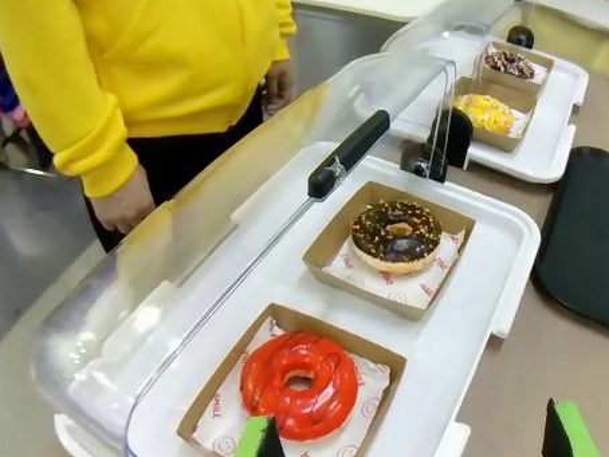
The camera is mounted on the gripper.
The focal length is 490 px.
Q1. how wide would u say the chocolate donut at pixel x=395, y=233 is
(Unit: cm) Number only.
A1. 8.8

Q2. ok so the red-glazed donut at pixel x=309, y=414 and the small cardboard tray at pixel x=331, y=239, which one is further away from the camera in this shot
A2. small cardboard tray

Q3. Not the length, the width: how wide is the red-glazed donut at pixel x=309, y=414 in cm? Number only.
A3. 9.0

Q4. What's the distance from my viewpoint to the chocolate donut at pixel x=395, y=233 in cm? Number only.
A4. 49.5

